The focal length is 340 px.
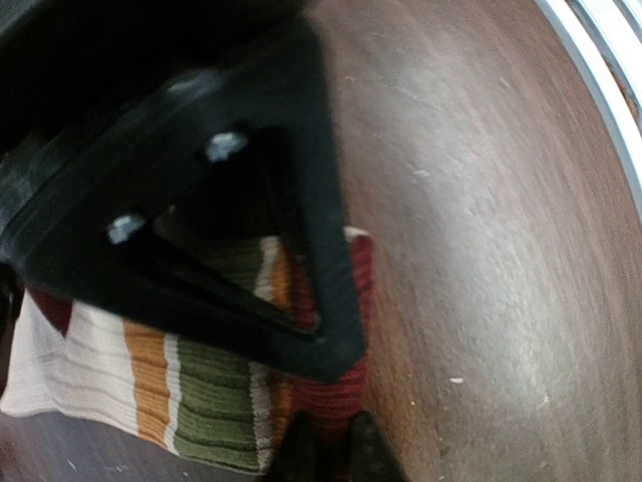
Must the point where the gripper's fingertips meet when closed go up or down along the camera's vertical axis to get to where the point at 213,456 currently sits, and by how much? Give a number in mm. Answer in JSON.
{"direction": "down", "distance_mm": 19}

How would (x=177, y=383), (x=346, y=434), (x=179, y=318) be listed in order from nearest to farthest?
(x=179, y=318)
(x=346, y=434)
(x=177, y=383)

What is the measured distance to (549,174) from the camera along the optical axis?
0.091 m

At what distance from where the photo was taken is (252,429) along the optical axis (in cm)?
9.7

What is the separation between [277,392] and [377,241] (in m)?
0.055

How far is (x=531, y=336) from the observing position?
0.091m

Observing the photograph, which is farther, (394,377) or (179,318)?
(394,377)

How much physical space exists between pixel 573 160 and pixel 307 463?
0.118 metres

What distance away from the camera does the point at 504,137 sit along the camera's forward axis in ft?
0.308

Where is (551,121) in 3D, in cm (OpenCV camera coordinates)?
(7.4, -4.4, 9.1)

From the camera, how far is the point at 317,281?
73 millimetres

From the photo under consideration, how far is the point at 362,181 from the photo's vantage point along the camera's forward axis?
0.101 meters

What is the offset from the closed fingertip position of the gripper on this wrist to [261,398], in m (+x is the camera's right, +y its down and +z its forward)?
(-0.022, -0.007, 0.004)

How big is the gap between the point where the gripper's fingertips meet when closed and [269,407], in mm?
21

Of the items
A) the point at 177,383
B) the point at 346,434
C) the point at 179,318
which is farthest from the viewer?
the point at 177,383

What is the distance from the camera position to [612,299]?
8.6 cm

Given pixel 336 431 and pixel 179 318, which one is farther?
pixel 336 431

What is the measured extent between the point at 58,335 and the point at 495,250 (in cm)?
18.0

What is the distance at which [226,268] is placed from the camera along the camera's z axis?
0.105m

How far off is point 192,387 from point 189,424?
15mm

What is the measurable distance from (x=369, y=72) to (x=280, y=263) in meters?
0.069

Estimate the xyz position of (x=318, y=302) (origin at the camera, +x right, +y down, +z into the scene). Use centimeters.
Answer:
(-0.3, 1.2, 7.6)

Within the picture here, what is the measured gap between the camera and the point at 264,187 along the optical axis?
10.5cm

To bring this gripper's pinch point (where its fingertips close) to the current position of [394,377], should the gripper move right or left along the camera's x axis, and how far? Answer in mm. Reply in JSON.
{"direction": "right", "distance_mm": 19}

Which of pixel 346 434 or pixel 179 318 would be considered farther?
pixel 346 434

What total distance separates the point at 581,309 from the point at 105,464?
0.212 metres

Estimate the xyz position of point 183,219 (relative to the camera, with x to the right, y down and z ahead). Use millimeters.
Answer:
(-51, -11, 111)
